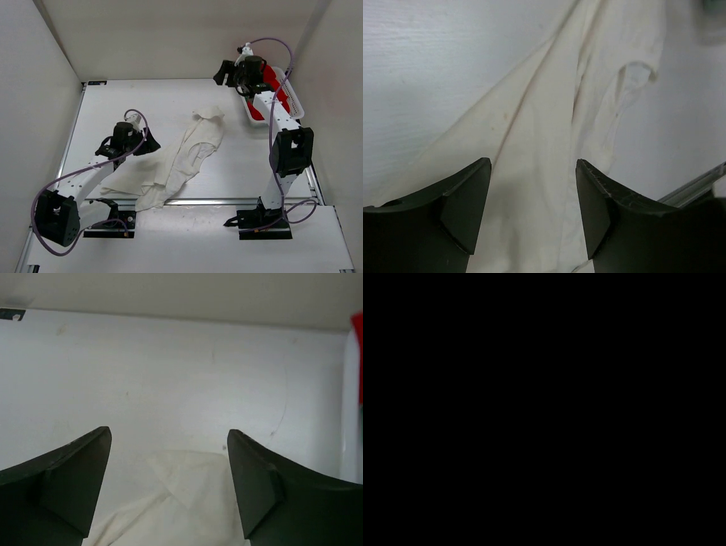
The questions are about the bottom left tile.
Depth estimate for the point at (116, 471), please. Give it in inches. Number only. 16.5
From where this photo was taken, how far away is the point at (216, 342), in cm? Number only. 42.7
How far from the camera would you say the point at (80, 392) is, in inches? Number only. 19.5
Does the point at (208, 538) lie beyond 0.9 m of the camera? no
